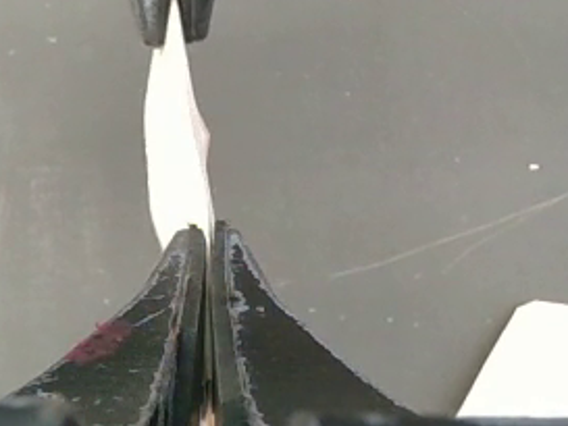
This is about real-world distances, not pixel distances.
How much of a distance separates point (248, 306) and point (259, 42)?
397 mm

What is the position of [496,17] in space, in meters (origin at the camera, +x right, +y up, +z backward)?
(0.138, 0.128, -0.531)

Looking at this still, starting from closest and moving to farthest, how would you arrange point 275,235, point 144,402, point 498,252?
point 144,402 < point 275,235 < point 498,252

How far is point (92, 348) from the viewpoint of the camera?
0.316ft

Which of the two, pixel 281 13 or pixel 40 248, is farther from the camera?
pixel 281 13

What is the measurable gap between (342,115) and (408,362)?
0.506 ft

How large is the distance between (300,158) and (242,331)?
0.394 metres

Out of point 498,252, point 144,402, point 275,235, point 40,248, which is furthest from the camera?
point 498,252

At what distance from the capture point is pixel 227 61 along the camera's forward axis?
1.599 feet

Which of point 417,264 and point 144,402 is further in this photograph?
point 417,264

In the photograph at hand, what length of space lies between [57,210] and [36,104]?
0.063 m

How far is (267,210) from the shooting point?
1.602ft

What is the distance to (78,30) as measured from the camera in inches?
18.39

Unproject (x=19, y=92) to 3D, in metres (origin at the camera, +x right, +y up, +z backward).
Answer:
(-0.152, 0.069, -0.458)

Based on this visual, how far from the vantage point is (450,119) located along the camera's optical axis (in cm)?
51.9

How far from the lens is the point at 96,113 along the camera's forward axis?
1.534 ft

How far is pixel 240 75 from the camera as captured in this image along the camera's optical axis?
19.25 inches

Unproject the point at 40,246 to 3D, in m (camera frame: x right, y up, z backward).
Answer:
(-0.138, -0.019, -0.457)

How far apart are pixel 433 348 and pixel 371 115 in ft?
0.479

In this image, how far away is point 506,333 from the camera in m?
0.517

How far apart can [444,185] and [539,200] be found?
65 mm

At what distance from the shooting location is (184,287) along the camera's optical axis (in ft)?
0.398

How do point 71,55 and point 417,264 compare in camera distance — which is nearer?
point 71,55
